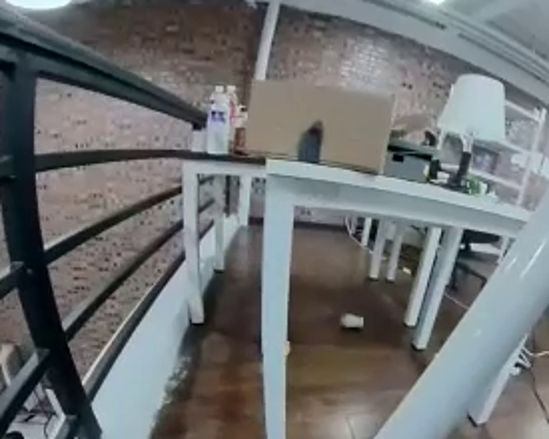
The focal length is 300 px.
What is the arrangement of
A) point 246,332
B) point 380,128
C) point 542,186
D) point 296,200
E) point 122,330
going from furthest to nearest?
1. point 542,186
2. point 246,332
3. point 122,330
4. point 296,200
5. point 380,128

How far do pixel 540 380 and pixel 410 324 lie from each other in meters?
0.774

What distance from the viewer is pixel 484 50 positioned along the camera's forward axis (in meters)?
3.221

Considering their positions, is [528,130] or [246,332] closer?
[246,332]

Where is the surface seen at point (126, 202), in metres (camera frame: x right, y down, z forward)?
(-1.672, -0.246, 3.591)

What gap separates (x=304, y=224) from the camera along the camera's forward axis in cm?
368.8

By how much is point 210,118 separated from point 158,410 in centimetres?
107.7

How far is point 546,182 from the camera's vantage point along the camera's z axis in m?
3.478

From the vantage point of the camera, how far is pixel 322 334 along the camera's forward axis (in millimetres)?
1380

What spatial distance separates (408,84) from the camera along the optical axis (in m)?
3.370

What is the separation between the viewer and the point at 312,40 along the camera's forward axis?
3309 mm

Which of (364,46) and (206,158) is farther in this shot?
(364,46)

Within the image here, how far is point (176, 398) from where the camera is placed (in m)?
0.954

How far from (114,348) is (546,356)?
208.5cm

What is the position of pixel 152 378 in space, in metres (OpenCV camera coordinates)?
(-0.445, 0.503, 0.956)

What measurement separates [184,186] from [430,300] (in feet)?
3.837

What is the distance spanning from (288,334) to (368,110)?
44.76 inches

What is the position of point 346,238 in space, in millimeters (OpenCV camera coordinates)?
(786, 192, 3348)

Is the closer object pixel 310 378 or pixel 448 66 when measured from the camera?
pixel 310 378

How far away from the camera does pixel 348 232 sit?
3601 millimetres

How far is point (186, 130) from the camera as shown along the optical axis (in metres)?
3.491

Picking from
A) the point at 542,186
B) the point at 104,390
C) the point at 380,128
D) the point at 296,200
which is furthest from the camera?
the point at 542,186

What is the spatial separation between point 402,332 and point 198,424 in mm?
1092
